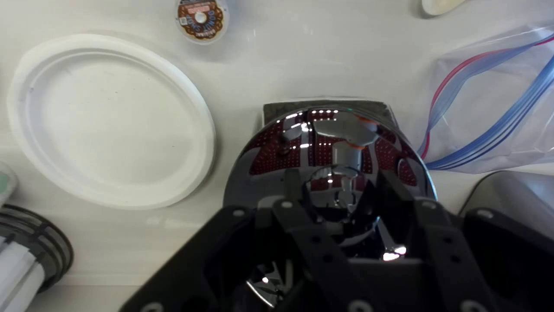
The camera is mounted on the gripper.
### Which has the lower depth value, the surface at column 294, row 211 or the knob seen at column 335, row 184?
The surface at column 294, row 211.

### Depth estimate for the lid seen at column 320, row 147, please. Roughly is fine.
~192 mm.

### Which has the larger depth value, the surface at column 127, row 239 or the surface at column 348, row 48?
The surface at column 127, row 239.

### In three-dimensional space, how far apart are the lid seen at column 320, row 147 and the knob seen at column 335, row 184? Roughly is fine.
~24 mm.

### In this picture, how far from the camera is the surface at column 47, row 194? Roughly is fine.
~429 mm.

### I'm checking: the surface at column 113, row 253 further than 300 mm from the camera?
Yep.

